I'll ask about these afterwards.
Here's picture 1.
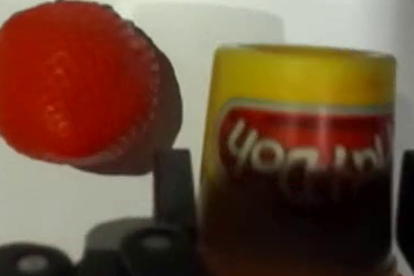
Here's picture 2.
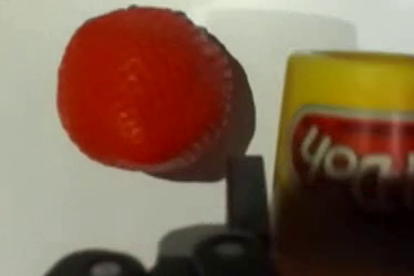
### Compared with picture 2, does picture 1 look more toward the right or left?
right

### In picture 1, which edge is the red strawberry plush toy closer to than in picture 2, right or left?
left

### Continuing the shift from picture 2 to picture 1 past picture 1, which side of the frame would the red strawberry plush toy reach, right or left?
left

